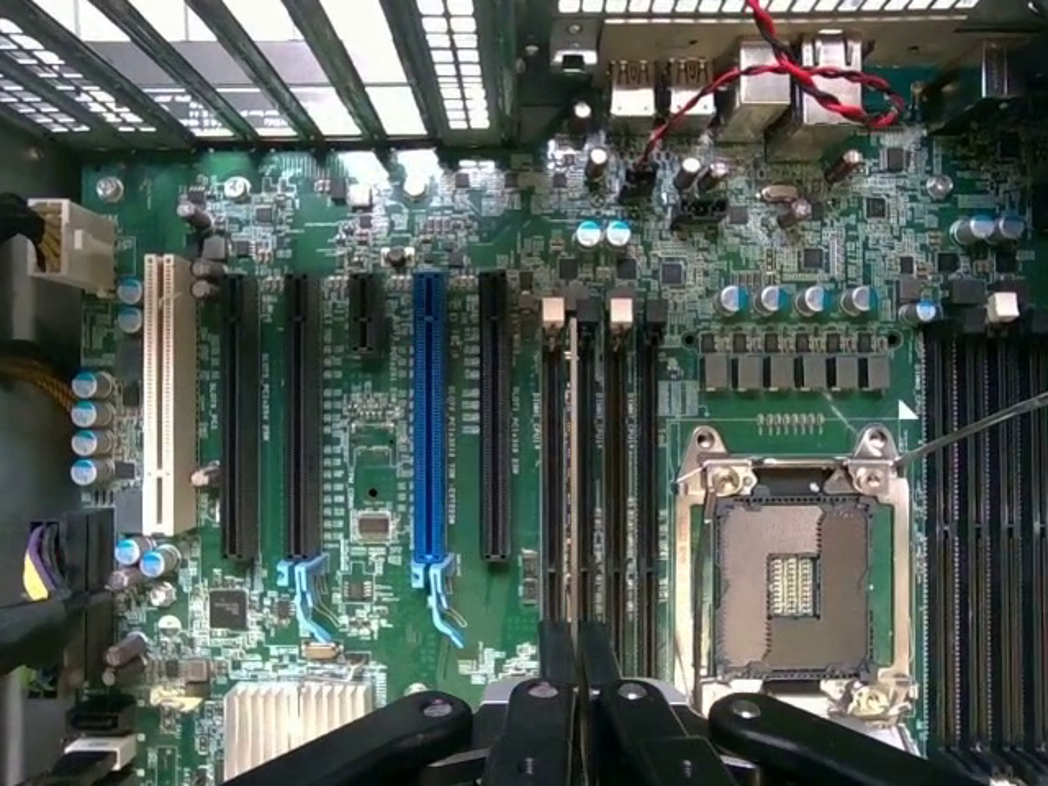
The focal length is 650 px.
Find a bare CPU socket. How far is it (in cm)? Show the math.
Location: (793, 564)
Edges: (792, 498), (792, 678)
Apparent size = 678 - 498 = 180 px
Actual size ≈ 5.8 cm
Distance from the camera = focal length · actual size / apparent size = 650 · 5.8 / 180 = 20.9 cm
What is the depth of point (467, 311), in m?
0.209
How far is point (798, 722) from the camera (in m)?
0.091
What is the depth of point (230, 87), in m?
0.174
